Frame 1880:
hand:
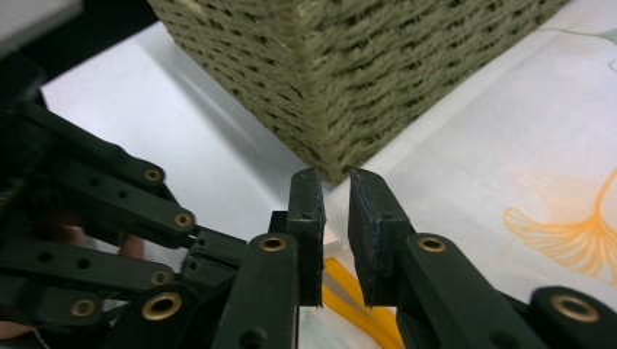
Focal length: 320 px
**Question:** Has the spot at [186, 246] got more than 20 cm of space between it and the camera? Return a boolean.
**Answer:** False

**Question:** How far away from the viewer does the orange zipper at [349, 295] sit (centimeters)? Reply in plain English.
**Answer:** 11.8 cm, roughly.

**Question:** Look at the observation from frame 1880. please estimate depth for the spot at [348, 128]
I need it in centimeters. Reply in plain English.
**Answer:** Somewhere near 14.1 cm.

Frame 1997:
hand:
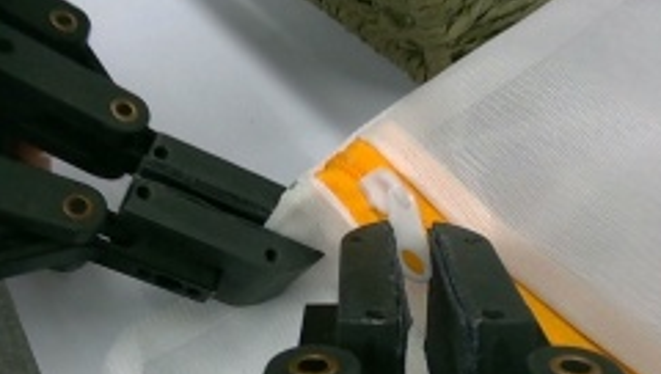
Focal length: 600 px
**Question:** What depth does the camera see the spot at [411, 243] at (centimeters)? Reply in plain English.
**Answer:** 10.1 cm or so.

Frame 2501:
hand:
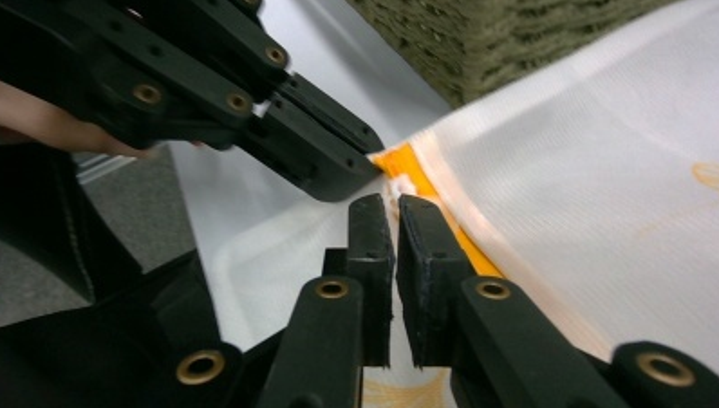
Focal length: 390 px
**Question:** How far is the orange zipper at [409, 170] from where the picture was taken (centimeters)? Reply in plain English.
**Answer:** Looks like 11.3 cm.

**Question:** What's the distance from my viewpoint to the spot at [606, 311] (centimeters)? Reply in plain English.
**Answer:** 11.4 cm.

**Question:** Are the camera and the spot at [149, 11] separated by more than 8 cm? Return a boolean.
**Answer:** True

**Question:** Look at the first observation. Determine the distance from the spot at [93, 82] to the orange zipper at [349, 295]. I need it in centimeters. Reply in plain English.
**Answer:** Roughly 33.0 cm in a straight line.

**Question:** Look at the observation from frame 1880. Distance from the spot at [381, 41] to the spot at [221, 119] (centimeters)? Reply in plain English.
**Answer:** roughly 13.6 cm

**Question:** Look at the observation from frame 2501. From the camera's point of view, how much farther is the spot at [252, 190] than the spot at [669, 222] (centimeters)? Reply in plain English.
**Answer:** The gap is 4.4 cm.

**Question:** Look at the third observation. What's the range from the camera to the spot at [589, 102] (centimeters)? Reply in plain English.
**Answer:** The depth is 14.3 cm.

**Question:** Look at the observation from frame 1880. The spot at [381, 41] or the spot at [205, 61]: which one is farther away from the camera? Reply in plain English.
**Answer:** The spot at [205, 61], by depth.

